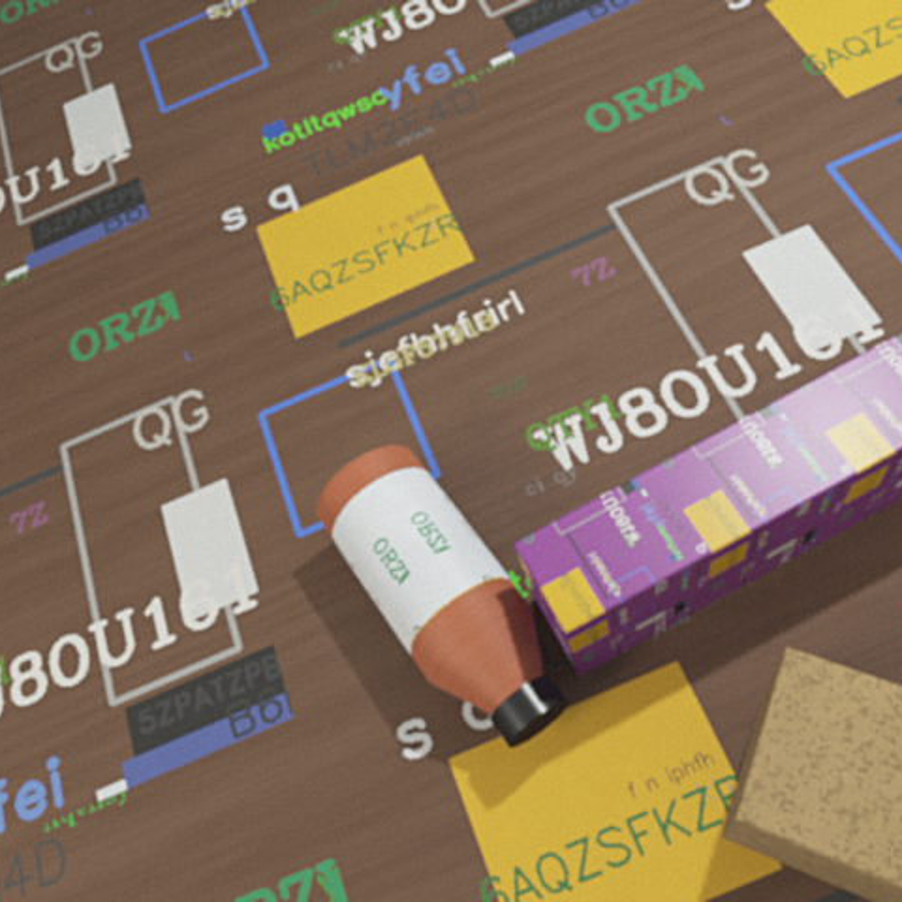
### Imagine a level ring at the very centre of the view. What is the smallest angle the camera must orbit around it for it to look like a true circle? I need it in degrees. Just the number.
28

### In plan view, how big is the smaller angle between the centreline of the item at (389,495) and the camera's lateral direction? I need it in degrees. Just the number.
56

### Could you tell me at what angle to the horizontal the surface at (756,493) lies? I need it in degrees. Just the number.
0

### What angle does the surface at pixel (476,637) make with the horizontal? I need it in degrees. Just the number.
27

